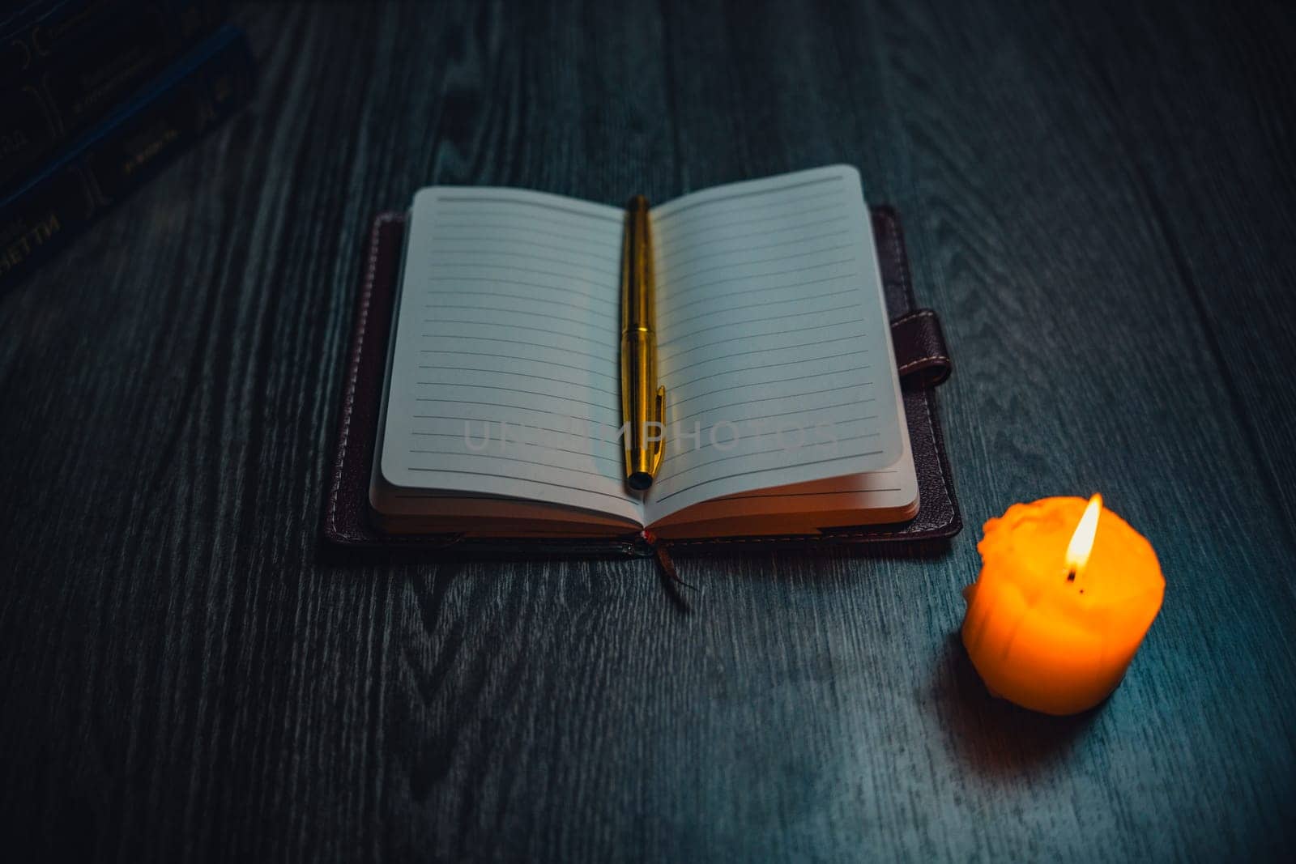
open gripper how much for the lined notebook page at (770, 339)? Roughly is fine. -> 0.09 metres
Need the bigger of the brown leather notebook cover and the open notebook. -> the brown leather notebook cover
What's the distance from my viewpoint to the gold pen? Roughly is fine. -> 0.66 metres
If I'm looking through this camera, how far away is the lit candle? Roughly is fine. -> 0.56 metres
